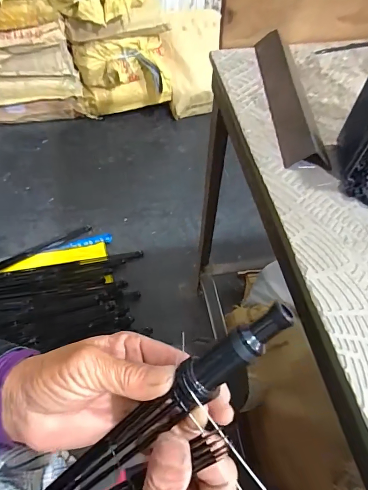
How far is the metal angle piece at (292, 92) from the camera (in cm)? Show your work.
Edge pixels: (275, 30), (325, 169)
Real size ≈ 18.4 cm
Size in pixels = √((325 - 275)² + (169 - 30)²) = 148 px
Focal length ≈ 350 px
Distance = focal length × real size / size in pixels = 350 × 18.4 / 148 = 43.5 cm
